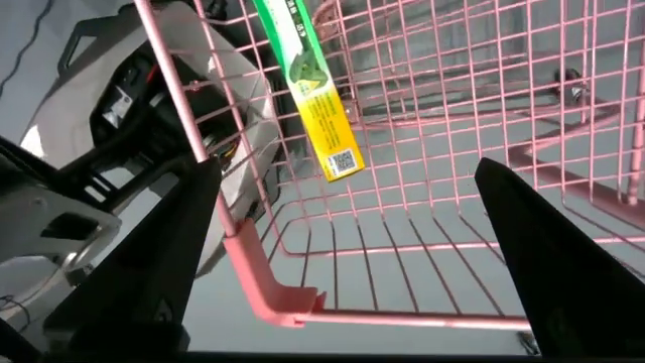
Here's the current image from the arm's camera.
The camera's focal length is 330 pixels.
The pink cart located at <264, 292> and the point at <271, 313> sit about 15 mm from each other.
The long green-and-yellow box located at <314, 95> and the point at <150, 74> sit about 647 mm from each other.
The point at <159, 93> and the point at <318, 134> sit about 652 mm from each other.
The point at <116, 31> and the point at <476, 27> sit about 805 mm from each other.
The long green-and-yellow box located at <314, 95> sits 250 mm from the camera.
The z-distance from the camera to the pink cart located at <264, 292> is 241 mm.
